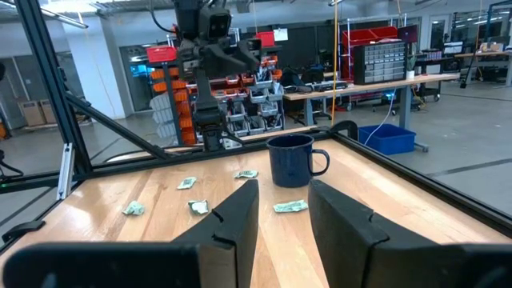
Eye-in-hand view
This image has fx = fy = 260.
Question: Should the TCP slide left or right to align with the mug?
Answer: From what I can see, right.

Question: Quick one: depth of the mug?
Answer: The mug sits about 50.3 cm away.

